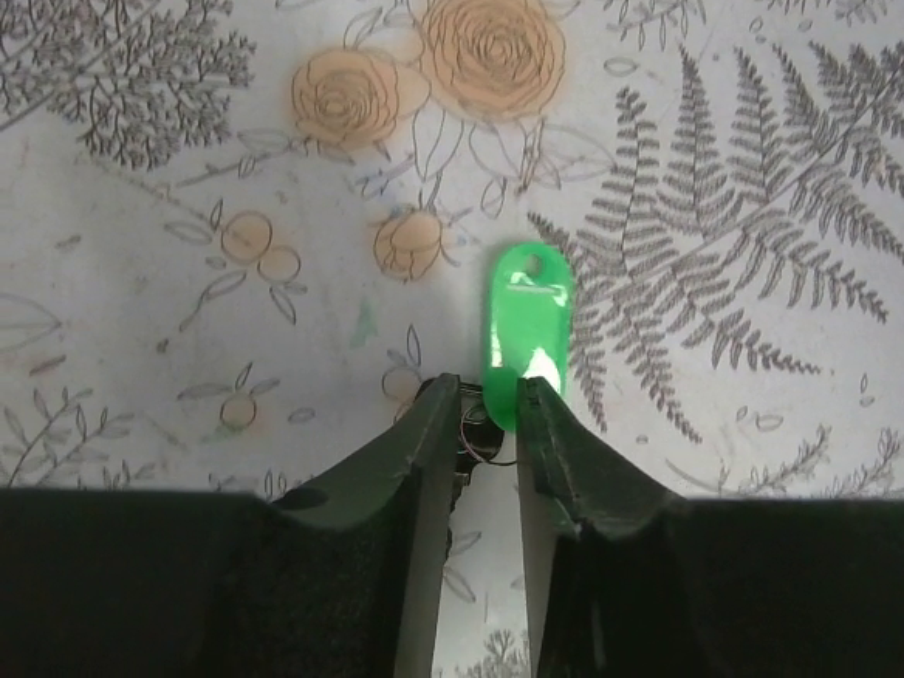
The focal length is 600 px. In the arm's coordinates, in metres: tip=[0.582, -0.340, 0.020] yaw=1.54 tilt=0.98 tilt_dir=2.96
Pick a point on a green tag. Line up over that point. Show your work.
Green tag: at (531, 287)
Spot straight below the gripper: (482, 389)
Error right in the picture ≈ 0.012 m
Error up in the picture ≈ 0.025 m
Picture right, in the arm's axes = (cos(yaw), sin(yaw)) = (cos(1.54), sin(1.54)) = (0.031, 1.000)
Picture up, in the arm's axes = (-sin(yaw), cos(yaw)) = (-1.000, 0.031)
Move = error right × picture right + error up × picture up = 0.012 × (0.031, 1.000) + 0.025 × (-1.000, 0.031) = (-0.025, 0.013) m
New position = tip + move = (0.582, -0.340) + (-0.025, 0.013) = (0.557, -0.327) m
Distance to move = √((-0.025)² + 0.013²) = 0.028 m
Lined up to begin with (within 0.02 m)? 0.028 ≥ 0.02, so no
